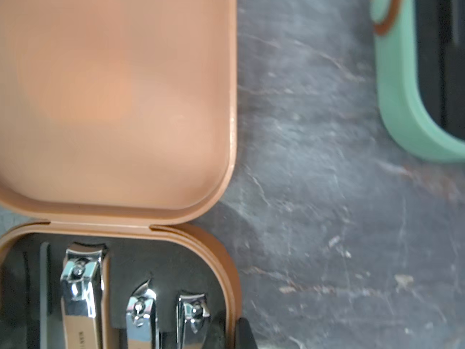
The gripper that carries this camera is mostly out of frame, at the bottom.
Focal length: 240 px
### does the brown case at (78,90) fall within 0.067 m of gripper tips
no

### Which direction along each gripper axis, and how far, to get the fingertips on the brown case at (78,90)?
0.062 m left, 0.081 m up and 0.043 m forward

